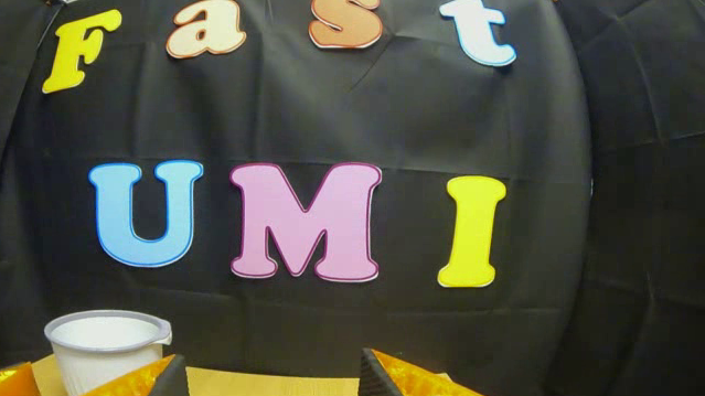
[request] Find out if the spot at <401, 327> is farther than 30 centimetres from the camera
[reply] Yes
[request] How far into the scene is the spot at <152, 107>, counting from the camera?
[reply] 73.2 centimetres
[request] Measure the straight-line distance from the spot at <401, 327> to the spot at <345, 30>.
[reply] 81.4 centimetres
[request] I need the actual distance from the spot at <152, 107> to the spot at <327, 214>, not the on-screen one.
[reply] 51.5 centimetres
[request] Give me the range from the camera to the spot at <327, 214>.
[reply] 75.5 centimetres
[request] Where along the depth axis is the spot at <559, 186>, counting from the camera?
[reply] 81.7 centimetres
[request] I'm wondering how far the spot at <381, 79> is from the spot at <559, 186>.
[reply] 54.8 centimetres
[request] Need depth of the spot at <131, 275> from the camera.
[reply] 70.6 centimetres
